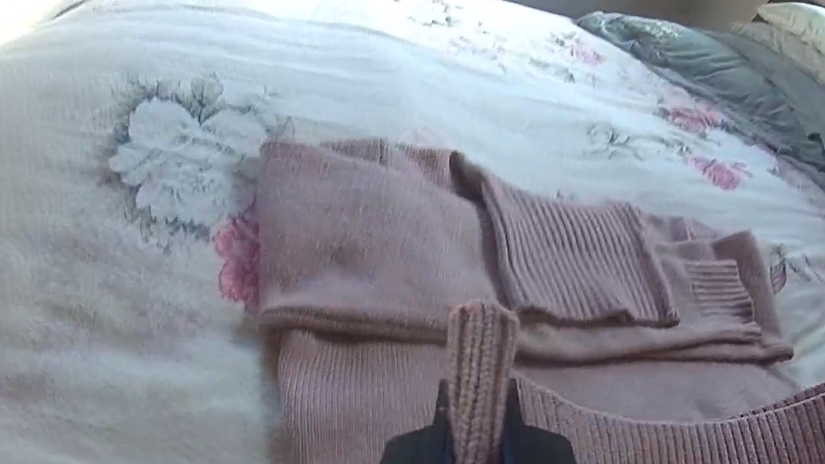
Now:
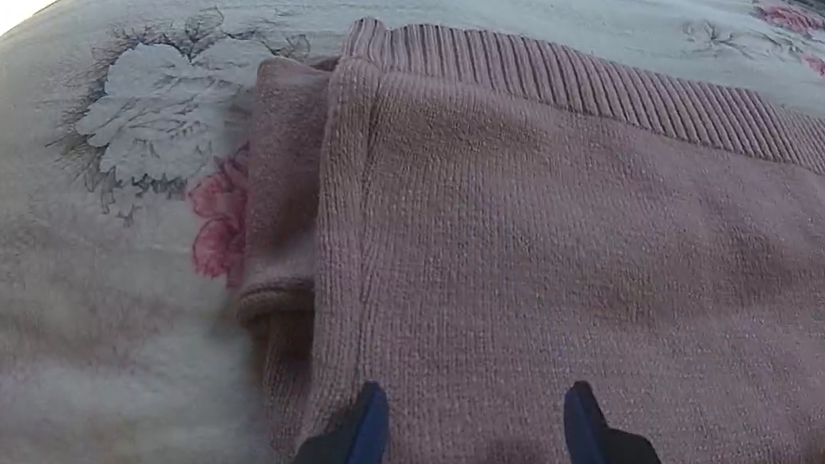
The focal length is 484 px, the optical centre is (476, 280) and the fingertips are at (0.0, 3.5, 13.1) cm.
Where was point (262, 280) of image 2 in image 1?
[279, 305]
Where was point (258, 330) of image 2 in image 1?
[271, 339]
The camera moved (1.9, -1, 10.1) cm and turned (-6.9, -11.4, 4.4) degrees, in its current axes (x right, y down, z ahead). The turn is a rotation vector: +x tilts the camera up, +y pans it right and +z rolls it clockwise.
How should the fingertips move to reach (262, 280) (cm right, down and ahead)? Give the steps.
In image 1: (279, 305)
Lens distortion: small
With the camera's turn undone = (279, 305) rotated by (6.9, 11.4, -4.4) degrees = (384, 257)
Shift in x = 384 - 262 = 122 px
Pixels from centre = 384 - 476 = -92 px
Depth = (focal length · move right - pixels from centre · move ahead) / shift = (484 · 1.9 - (-92) · 10.1) / 122 = (919.6 - (-929.2)) / 122 = 1848.8 / 122 = 15.2 cm
Right of the camera ≈ -7.2 cm
Down from the camera ≈ 0.0 cm
Offset = (right, down, depth) - fingertips = (-7.2, 0.0, 15.2) - (0.0, 3.5, 13.1) = (-7.2, -3.5, 2.1) cm
Between the fingers? no
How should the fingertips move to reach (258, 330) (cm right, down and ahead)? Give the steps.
In image 1: (271, 339)
Lens distortion: large, but it has little effect on this depth
With the camera's turn undone = (271, 339) rotated by (6.9, 11.4, -4.4) degrees = (381, 289)
Shift in x = 381 - 258 = 123 px
Pixels from centre = 381 - 476 = -95 px
Depth = (focal length · move right - pixels from centre · move ahead) / shift = (484 · 1.9 - (-95) · 10.1) / 123 = (919.6 - (-959.5)) / 123 = 1879.1 / 123 = 15.3 cm
Right of the camera ≈ -7.5 cm
Down from the camera ≈ 1.7 cm
Offset = (right, down, depth) - fingertips = (-7.5, 1.7, 15.3) - (0.0, 3.5, 13.1) = (-7.5, -1.8, 2.2) cm
Between the fingers? no
